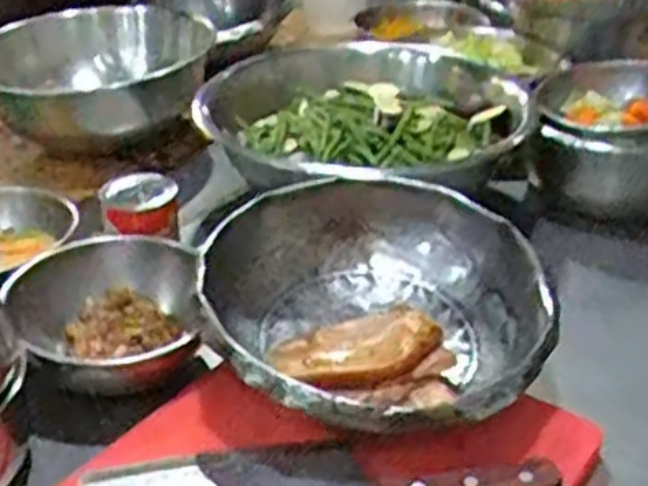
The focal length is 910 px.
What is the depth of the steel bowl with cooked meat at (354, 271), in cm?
74.2
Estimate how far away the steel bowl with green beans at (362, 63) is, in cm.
100.7
